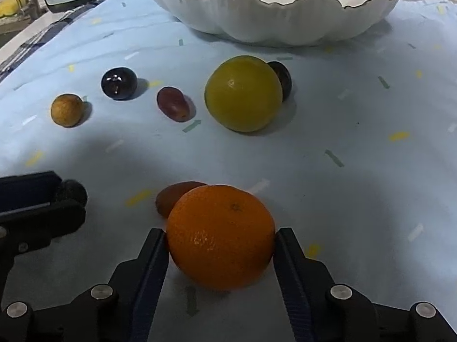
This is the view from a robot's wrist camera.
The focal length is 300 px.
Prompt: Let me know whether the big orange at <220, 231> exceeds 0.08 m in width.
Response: No

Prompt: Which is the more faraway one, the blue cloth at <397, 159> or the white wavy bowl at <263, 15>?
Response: The white wavy bowl

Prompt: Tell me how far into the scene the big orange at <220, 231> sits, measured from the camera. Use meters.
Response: Approx. 0.106 m

